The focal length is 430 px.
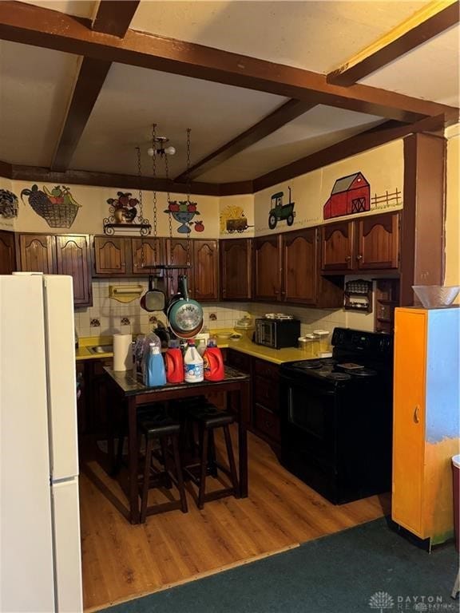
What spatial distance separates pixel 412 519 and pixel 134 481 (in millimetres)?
1649

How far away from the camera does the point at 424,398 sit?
7.64 feet

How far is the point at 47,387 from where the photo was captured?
1.63m

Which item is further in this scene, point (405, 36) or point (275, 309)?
point (275, 309)

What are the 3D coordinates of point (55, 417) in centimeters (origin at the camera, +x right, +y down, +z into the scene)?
(-67, 43, 165)

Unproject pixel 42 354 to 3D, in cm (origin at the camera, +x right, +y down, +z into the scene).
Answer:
(-71, 18, 161)

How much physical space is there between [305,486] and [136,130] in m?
2.82

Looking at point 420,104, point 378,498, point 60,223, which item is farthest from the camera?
point 60,223

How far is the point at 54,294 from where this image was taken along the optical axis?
162 centimetres

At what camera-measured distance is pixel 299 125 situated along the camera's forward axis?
9.55 feet

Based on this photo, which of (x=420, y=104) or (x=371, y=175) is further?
(x=371, y=175)

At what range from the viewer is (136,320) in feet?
15.0

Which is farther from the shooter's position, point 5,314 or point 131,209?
point 131,209

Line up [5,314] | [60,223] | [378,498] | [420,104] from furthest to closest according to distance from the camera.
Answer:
[60,223] → [378,498] → [420,104] → [5,314]

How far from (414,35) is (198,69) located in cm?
91

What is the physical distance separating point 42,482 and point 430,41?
2.40 meters

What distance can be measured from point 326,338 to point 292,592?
7.15ft

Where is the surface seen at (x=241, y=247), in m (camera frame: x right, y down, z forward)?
(0.12, -0.63, 4.57)

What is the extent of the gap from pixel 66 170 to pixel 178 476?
2908 millimetres

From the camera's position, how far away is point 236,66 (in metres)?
1.95

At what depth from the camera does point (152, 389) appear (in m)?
2.64

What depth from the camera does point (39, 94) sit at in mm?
2393

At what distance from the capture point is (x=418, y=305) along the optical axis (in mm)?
2666
